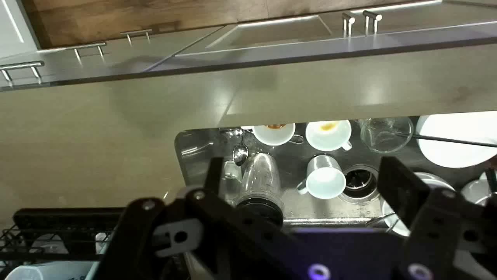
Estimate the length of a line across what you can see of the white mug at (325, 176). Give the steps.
Physical span ~ 9.9 cm
Edge pixels: (316, 197), (334, 159)
Span in the image = sqrt((334 - 316)**2 + (197 - 159)**2) = 42 px
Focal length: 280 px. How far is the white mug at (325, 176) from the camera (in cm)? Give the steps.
Distance from the camera = focal length * physical span / span in the image = 280 * 9.9 / 42 = 66.0 cm
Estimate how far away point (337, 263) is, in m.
0.080
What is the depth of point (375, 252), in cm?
8.7
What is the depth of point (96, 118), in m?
0.494
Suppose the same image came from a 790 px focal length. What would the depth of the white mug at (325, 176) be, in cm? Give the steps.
Distance from the camera = focal length * physical span / span in the image = 790 * 9.9 / 42 = 186.2 cm
